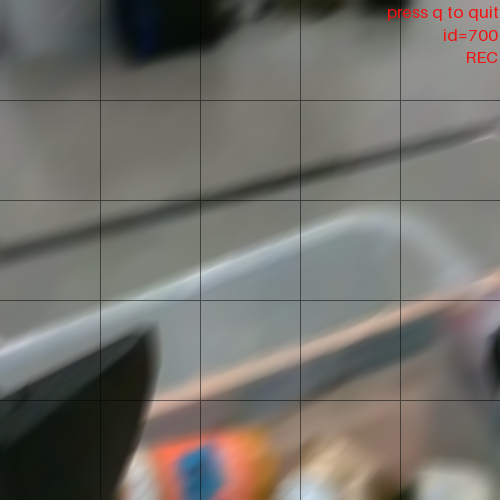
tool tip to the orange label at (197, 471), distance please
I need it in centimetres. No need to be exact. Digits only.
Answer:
16
